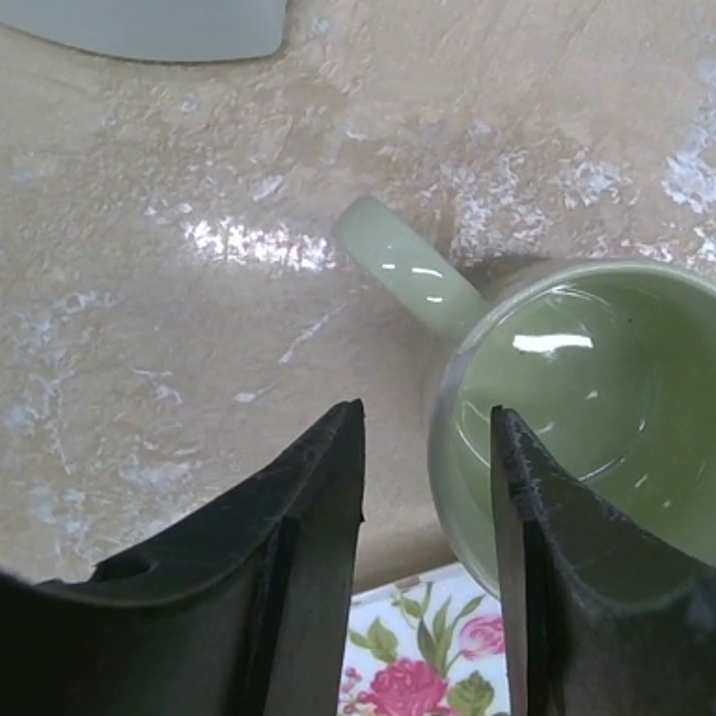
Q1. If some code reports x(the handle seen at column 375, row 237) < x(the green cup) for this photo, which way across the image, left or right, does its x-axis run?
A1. Right.

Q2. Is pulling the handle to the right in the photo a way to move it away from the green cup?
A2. No.

